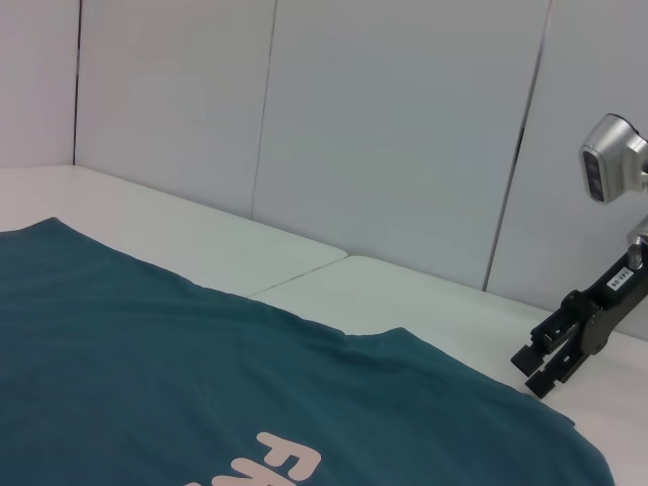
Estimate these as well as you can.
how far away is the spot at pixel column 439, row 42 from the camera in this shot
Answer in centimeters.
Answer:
Around 81.6cm
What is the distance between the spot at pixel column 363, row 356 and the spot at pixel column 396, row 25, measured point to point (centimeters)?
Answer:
Around 49.8cm
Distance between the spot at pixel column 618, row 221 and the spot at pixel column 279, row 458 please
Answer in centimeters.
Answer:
Around 54.5cm
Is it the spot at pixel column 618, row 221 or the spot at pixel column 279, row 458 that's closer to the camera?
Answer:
The spot at pixel column 279, row 458
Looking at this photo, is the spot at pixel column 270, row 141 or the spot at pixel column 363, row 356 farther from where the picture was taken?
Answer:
The spot at pixel column 270, row 141
